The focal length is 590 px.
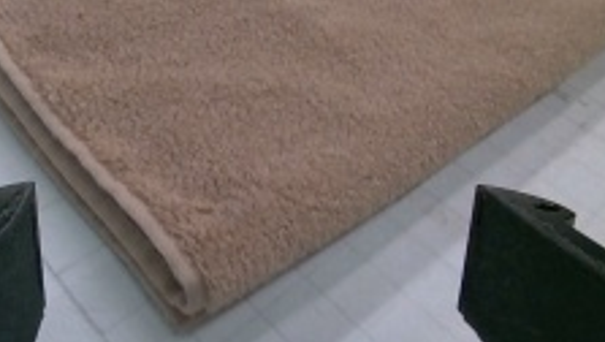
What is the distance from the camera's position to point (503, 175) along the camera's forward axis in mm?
230

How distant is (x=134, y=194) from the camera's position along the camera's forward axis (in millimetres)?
159

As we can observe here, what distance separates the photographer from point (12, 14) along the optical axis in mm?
205

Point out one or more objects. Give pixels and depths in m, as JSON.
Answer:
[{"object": "towel", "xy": [326, 55], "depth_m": 0.220}]

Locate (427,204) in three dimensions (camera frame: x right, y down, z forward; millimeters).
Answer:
(41, 12, 213)

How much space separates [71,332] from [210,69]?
0.10 m

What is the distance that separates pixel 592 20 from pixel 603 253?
210 mm

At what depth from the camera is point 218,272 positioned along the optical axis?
14.8 centimetres

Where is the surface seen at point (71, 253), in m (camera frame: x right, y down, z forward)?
(-0.070, 0.025, 0.170)

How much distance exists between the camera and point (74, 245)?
0.17 meters

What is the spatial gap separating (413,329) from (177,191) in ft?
0.26

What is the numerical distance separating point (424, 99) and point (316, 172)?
0.172 ft

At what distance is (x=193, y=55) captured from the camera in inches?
8.28

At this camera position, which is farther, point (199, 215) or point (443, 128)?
point (443, 128)

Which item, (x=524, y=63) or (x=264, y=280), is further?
(x=524, y=63)

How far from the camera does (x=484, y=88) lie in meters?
0.22

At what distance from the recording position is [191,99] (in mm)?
193

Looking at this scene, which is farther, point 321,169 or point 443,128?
point 443,128
